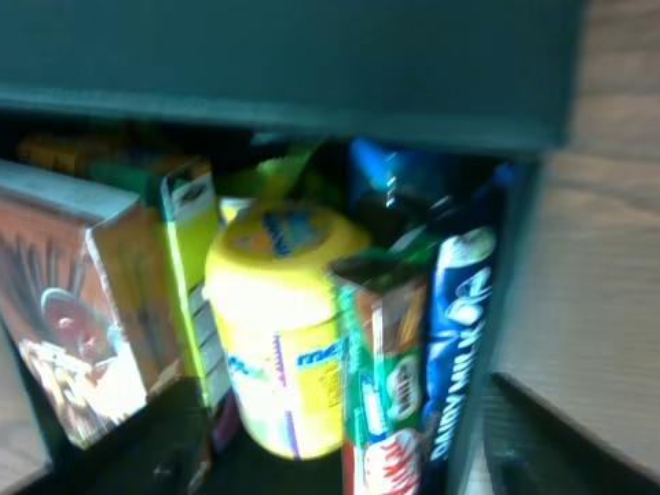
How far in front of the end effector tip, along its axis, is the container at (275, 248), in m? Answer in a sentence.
Projected onto the approach axis, the distance from the fingertips to the container at (275, 248) comes to 0.061 metres.
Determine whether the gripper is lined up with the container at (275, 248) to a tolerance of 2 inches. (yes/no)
yes
